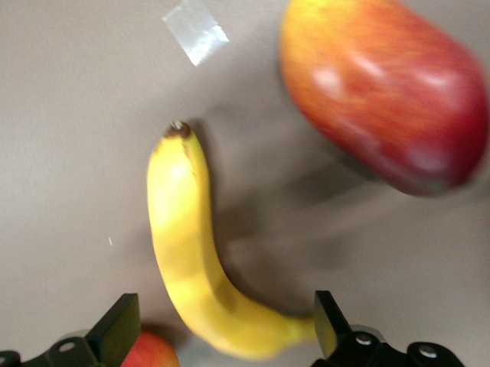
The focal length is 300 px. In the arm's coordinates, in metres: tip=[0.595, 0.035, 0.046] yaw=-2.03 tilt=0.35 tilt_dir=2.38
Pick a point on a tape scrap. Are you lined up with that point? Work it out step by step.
Tape scrap: pixel (195, 28)
Going straight down, the gripper lands at: (240, 242)
Gap right in the image ≈ -0.021 m
Gap up in the image ≈ 0.137 m
Image right, in the arm's axes = (cos(yaw), sin(yaw)) = (cos(-2.03), sin(-2.03)) = (-0.443, -0.896)
Image up, in the arm's axes = (-sin(yaw), cos(yaw)) = (0.896, -0.443)
Move = gap right × image right + gap up × image up = -0.021 × (-0.443, -0.896) + 0.137 × (0.896, -0.443) = (0.132, -0.042) m
New position = tip + move = (0.595, 0.035) + (0.132, -0.042) = (0.727, -0.007) m
Distance to move = √(0.132² + (-0.042)²) = 0.139 m
Lined up (within 0.02 m)? 0.139 ≥ 0.02, so no
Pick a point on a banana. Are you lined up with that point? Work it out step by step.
Banana: pixel (191, 252)
Going straight down, the gripper lands at: (240, 242)
Gap right in the image ≈ -0.025 m
Gap up in the image ≈ 0.015 m (measured in the arm's xy plane; from this camera angle, the point appears below the landing spot)
Image right, in the arm's axes = (cos(yaw), sin(yaw)) = (cos(-2.03), sin(-2.03)) = (-0.443, -0.896)
Image up, in the arm's axes = (-sin(yaw), cos(yaw)) = (0.896, -0.443)
Move = gap right × image right + gap up × image up = -0.025 × (-0.443, -0.896) + 0.015 × (0.896, -0.443) = (0.025, 0.016) m
New position = tip + move = (0.595, 0.035) + (0.025, 0.016) = (0.620, 0.051) m
Distance to move = √(0.025² + 0.016²) = 0.030 m
Lined up (within 0.02 m)? 0.030 ≥ 0.02, so no
